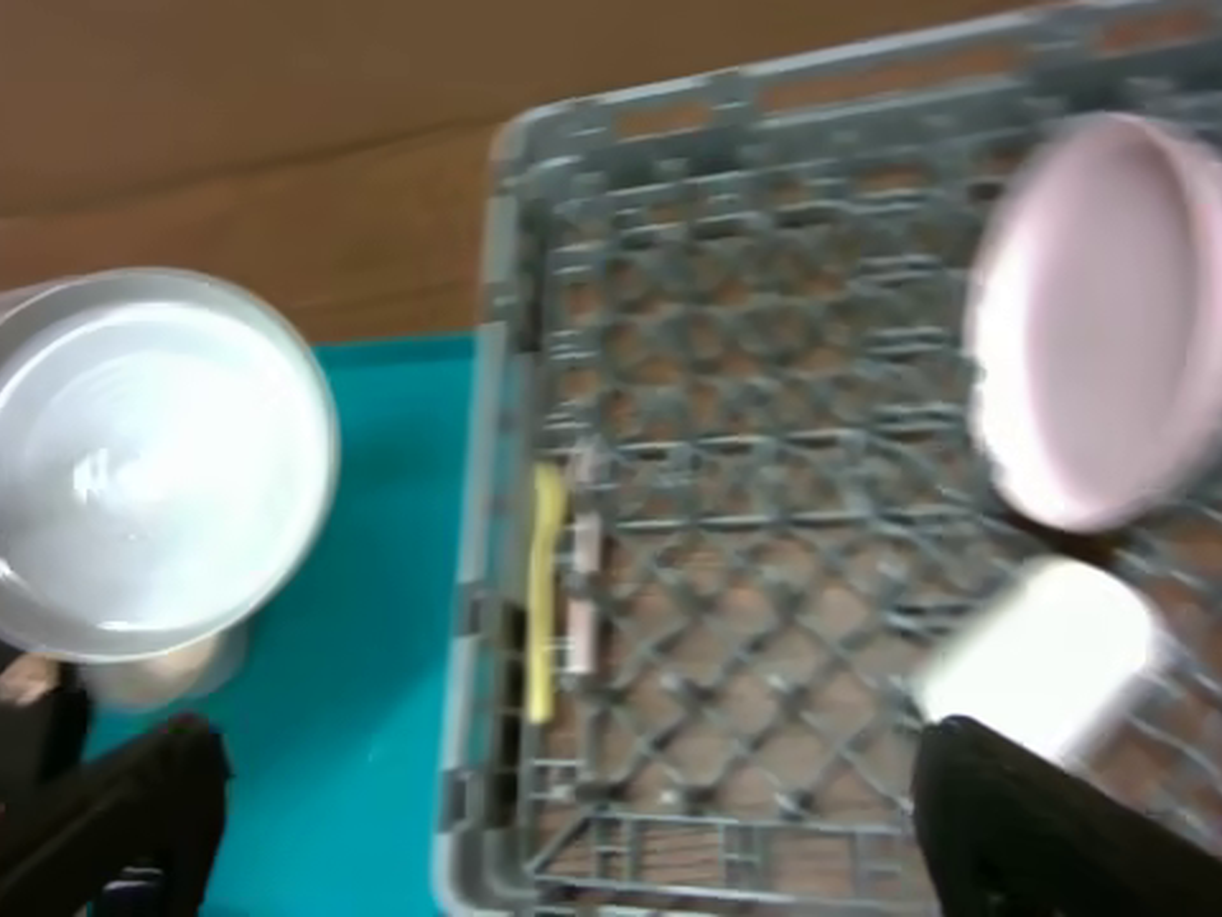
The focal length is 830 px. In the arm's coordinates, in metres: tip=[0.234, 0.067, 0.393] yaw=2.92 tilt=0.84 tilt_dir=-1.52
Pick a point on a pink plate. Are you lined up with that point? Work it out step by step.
Pink plate: at (1121, 271)
Spot straight below the gripper: (780, 776)
Error right in the image ≈ 0.175 m
Error up in the image ≈ 0.211 m
Image right, in the arm's axes = (cos(yaw), sin(yaw)) = (cos(2.92), sin(2.92)) = (-0.976, 0.220)
Image up, in the arm's axes = (-sin(yaw), cos(yaw)) = (-0.220, -0.976)
Move = error right * image right + error up * image up = 0.175 * (-0.976, 0.220) + 0.211 * (-0.220, -0.976) = (-0.217, -0.167) m
New position = tip + move = (0.234, 0.067) + (-0.217, -0.167) = (0.017, -0.100) m
Distance to move = sqrt((-0.217)^2 + (-0.167)^2) = 0.274 m
Lined up (within 0.02 m)? 0.274 >= 0.02, so no
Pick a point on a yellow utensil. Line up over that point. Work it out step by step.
Yellow utensil: at (551, 482)
Spot straight below the gripper: (780, 776)
Error right in the image ≈ -0.125 m
Error up in the image ≈ 0.172 m
Image right, in the arm's axes = (cos(yaw), sin(yaw)) = (cos(2.92), sin(2.92)) = (-0.976, 0.220)
Image up, in the arm's axes = (-sin(yaw), cos(yaw)) = (-0.220, -0.976)
Move = error right * image right + error up * image up = -0.125 * (-0.976, 0.220) + 0.172 * (-0.220, -0.976) = (0.084, -0.195) m
New position = tip + move = (0.234, 0.067) + (0.084, -0.195) = (0.318, -0.128) m
Distance to move = sqrt(0.084^2 + (-0.195)^2) = 0.212 m
Already lined up (within 0.02 m)? 0.212 >= 0.02, so no
